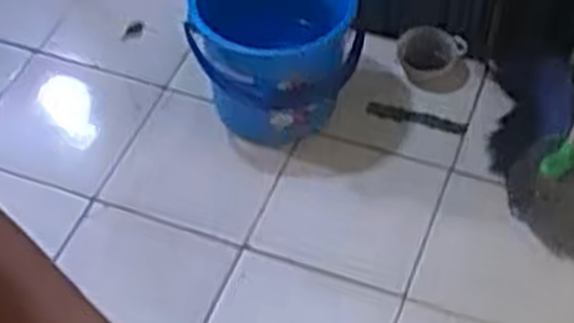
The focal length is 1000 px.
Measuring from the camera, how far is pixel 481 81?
1916mm

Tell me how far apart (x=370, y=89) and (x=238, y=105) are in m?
0.29

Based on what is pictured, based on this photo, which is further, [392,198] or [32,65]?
[32,65]

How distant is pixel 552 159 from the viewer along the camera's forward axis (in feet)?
5.79

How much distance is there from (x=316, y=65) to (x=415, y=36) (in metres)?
0.27

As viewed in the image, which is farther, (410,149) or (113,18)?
(113,18)

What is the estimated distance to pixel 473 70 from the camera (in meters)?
1.93

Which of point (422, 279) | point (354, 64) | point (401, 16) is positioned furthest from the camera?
point (401, 16)

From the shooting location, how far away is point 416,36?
6.352 feet

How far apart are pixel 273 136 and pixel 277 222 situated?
16.1cm

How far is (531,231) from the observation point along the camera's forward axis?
1.72m

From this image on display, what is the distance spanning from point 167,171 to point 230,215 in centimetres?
16.5

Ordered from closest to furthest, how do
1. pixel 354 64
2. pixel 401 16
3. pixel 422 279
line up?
pixel 422 279
pixel 354 64
pixel 401 16

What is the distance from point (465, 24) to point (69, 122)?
0.84 m

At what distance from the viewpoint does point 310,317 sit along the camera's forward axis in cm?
163.2

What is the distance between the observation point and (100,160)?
1912mm

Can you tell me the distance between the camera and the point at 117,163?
74.49 inches

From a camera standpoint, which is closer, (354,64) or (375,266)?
(375,266)

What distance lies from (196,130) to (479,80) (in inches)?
21.90

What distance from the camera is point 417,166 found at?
182.4 centimetres

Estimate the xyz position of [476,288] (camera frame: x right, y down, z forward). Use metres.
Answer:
(0.317, 0.213, 1.669)

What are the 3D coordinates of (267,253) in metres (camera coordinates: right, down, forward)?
(-0.034, 0.157, 1.704)

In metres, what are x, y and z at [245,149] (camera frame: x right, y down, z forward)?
(-0.075, -0.023, 1.826)
